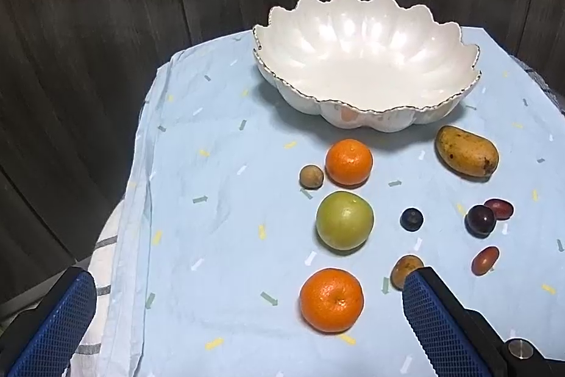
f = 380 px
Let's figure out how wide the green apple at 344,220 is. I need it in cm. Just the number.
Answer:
4.6
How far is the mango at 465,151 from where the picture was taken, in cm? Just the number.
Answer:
32.4
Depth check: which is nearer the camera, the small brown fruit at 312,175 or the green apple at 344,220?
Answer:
green apple
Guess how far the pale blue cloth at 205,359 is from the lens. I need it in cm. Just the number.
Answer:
24.9
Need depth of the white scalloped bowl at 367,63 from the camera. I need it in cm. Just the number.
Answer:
48.2
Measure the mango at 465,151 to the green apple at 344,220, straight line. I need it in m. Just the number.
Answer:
0.157
